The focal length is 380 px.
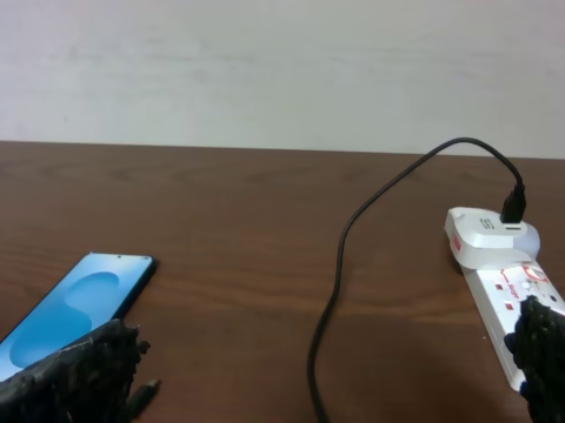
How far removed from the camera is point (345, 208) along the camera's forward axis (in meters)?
0.47

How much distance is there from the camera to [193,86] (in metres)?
0.59

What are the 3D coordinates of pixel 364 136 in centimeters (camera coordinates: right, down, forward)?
(13.0, -11.8, 59.6)

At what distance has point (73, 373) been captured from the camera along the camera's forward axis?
0.07 meters

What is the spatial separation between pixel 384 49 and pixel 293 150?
20.3 cm

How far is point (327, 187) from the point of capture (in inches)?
20.14

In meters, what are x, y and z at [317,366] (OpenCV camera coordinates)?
(0.026, 0.114, 0.281)

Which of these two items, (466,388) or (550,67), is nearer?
(466,388)

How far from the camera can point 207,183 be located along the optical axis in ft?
1.74

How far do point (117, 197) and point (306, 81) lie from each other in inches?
12.13

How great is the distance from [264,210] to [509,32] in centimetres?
40.8

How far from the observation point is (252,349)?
296mm

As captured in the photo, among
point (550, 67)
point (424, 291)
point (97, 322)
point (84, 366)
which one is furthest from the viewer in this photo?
point (550, 67)

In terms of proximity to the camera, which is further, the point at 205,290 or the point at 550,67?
the point at 550,67

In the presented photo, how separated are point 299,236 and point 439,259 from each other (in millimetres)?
148

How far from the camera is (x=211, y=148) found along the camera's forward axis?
63.5 centimetres

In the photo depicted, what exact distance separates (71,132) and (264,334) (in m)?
0.55

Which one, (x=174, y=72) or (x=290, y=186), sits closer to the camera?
(x=290, y=186)

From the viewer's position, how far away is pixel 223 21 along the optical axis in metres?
0.54

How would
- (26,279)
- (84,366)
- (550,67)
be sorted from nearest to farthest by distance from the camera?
(84,366) → (26,279) → (550,67)

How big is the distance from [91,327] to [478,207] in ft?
1.43

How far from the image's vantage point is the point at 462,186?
0.51m

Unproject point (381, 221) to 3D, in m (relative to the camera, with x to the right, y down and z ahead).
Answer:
(0.117, 0.012, 0.439)
